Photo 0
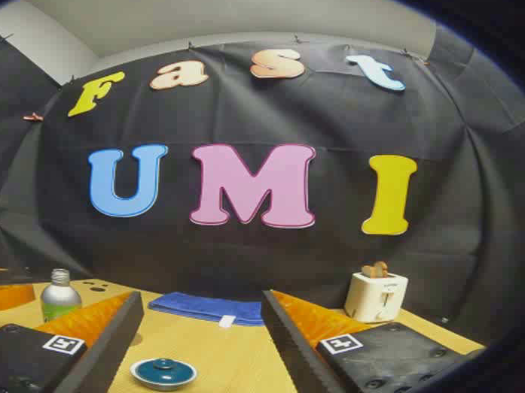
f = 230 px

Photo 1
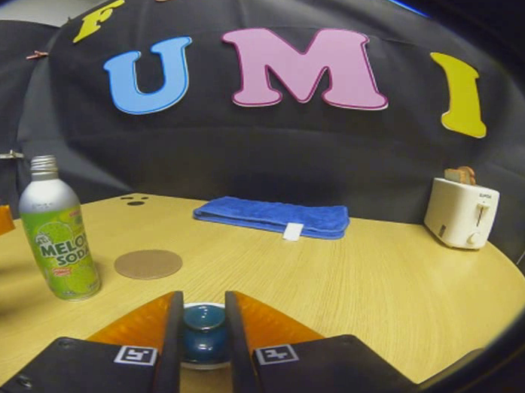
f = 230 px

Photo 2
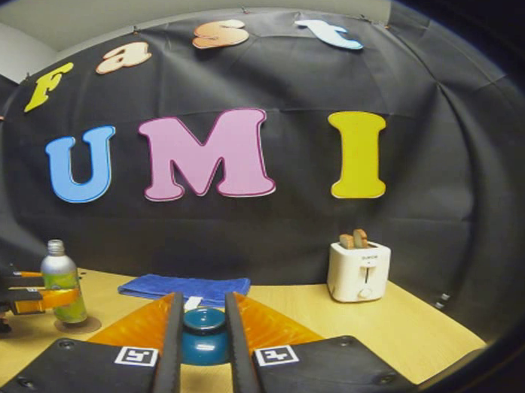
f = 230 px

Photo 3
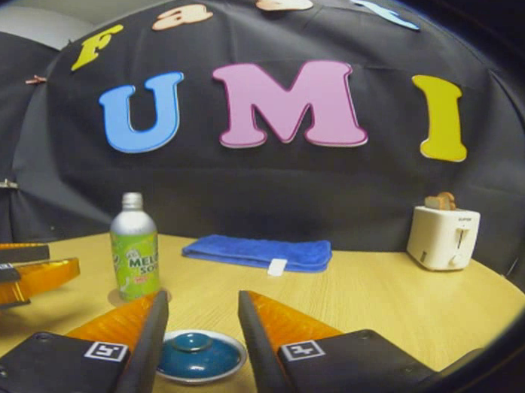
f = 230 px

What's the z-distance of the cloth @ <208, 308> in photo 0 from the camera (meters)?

roughly 0.593 meters

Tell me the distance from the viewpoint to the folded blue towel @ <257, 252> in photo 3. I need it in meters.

roughly 0.541 meters

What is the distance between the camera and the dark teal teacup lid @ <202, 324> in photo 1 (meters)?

roughly 0.102 meters

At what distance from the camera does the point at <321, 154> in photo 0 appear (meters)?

roughly 0.652 meters

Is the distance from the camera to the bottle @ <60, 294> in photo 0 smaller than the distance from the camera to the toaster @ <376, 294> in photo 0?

yes

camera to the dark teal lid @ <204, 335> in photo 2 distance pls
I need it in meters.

roughly 0.097 meters

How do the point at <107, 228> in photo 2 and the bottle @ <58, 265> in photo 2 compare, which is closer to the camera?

the bottle @ <58, 265> in photo 2

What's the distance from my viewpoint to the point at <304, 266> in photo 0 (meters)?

roughly 0.644 meters

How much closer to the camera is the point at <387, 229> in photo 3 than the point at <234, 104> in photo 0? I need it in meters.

0.126 meters

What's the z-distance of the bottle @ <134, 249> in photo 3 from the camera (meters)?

roughly 0.253 meters

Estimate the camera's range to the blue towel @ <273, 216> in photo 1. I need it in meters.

roughly 0.522 meters

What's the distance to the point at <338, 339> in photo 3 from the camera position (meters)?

roughly 0.071 meters

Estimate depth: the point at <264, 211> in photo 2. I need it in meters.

roughly 0.600 meters

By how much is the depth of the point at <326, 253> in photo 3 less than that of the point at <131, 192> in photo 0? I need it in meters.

0.154 meters

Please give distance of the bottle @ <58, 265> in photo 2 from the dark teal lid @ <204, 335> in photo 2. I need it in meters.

roughly 0.309 meters

